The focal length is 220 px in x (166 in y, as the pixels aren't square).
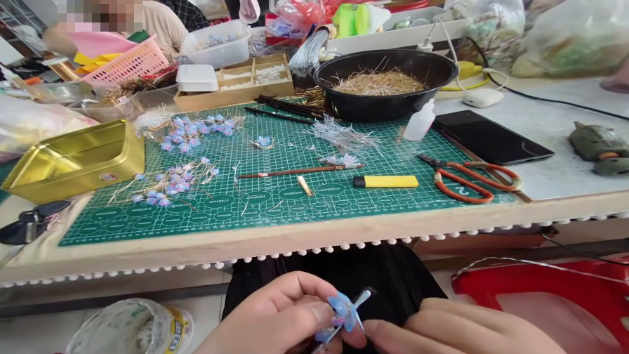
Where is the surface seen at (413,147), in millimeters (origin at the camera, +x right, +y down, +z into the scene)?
(153, -59, 395)

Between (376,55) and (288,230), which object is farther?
(376,55)

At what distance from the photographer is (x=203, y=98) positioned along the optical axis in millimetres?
537

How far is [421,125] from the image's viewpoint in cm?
38.8

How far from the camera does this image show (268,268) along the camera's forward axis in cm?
37.0

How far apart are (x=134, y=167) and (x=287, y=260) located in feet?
1.176

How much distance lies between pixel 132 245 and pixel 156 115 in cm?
45.9

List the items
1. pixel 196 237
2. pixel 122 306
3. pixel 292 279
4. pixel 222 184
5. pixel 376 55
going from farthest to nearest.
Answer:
pixel 122 306, pixel 376 55, pixel 222 184, pixel 196 237, pixel 292 279

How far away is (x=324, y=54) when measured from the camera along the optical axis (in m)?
0.509

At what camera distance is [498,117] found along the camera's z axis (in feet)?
1.387

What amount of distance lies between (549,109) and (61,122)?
0.941 metres

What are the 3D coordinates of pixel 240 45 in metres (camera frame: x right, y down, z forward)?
(-0.212, -0.480, 0.644)

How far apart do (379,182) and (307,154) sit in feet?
0.440

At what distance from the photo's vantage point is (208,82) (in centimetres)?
49.0

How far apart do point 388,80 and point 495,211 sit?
374 millimetres

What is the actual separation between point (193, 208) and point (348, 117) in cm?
35.9

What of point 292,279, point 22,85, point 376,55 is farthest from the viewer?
point 22,85

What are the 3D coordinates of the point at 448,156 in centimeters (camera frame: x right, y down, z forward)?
(19.4, -3.7, 37.5)

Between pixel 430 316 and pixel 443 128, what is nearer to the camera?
pixel 430 316

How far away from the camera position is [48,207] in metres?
0.284

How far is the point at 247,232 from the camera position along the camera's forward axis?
0.264 metres

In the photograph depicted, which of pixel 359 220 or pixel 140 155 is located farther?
pixel 140 155

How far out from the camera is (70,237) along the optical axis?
10.15 inches
